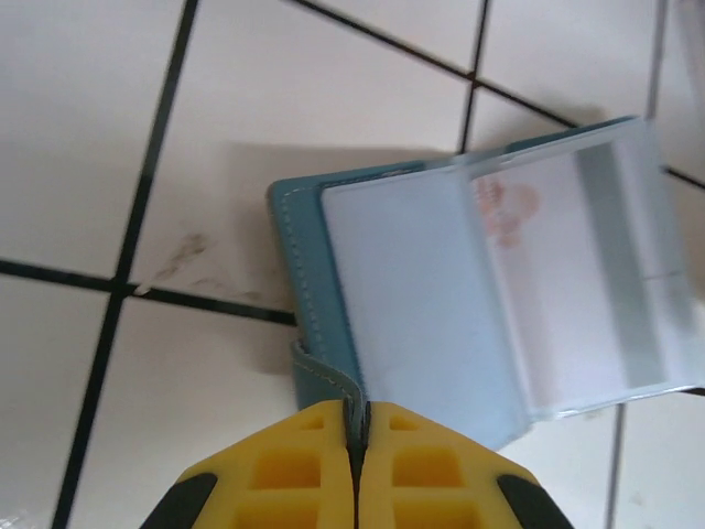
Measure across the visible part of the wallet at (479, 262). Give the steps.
Actual size ≈ 10.1 cm
Edge pixels: (460, 155), (512, 439)
Size in pixels = √((512 − 460)² + (439 − 155)²) = 289 px
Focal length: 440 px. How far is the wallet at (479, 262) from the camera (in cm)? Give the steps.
Distance from the camera = focal length × actual size ÷ size in pixels = 440 × 10.1 ÷ 289 = 15.4 cm
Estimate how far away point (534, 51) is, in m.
0.177
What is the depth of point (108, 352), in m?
0.114
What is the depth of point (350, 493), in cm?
5.9
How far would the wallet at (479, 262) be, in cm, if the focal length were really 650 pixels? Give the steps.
Distance from the camera = focal length × actual size ÷ size in pixels = 650 × 10.1 ÷ 289 = 22.7 cm
